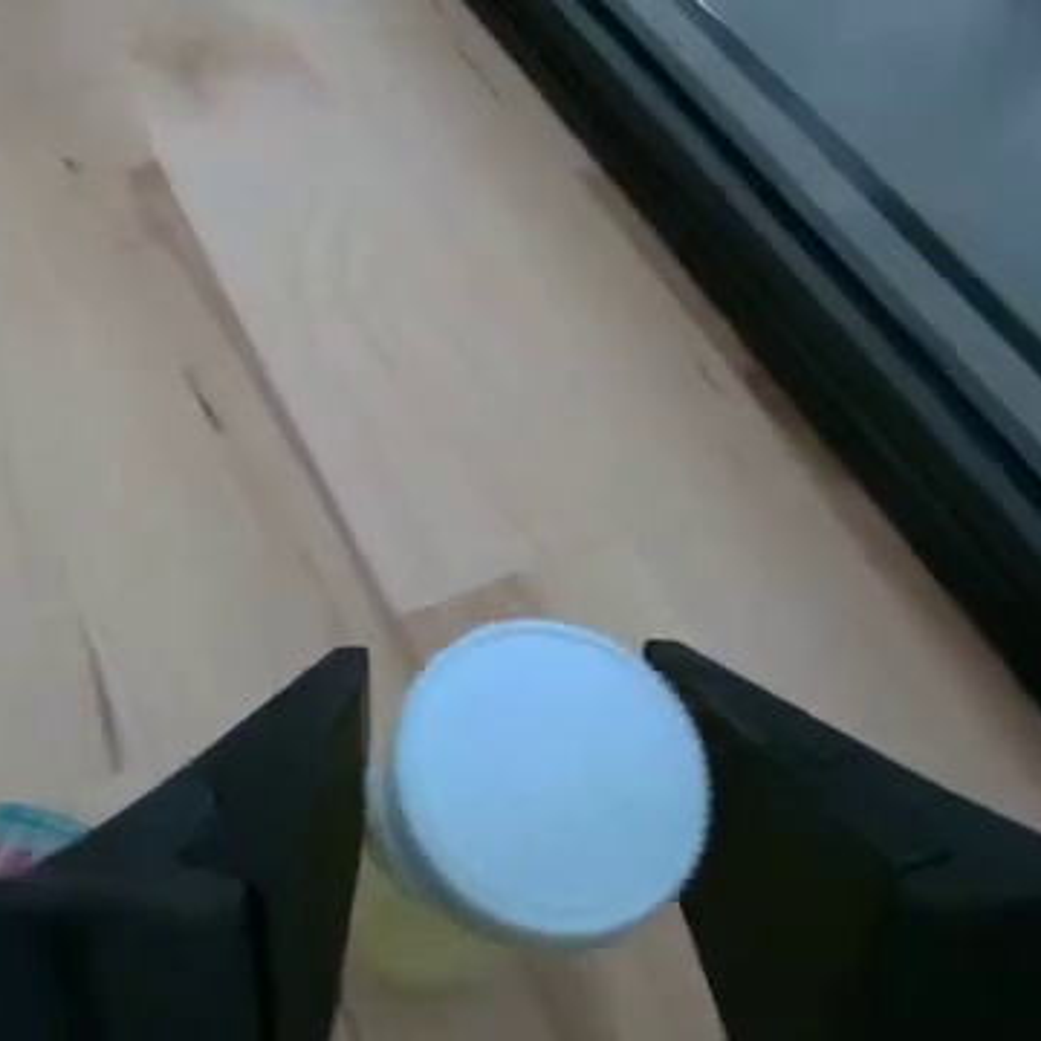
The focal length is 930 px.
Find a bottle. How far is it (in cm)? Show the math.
Pixel: (539, 779)
Edge pixels: (523, 945), (558, 623)
Size in pixels = sqrt((558 - 523)^2 + (945 - 623)^2) = 324 px
Actual size: about 2.5 cm
Distance from the camera = focal length * actual size / size in pixels = 930 * 2.5 / 324 = 7.2 cm
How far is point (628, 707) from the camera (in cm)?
7.6
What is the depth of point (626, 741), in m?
0.07
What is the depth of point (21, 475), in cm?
14.7
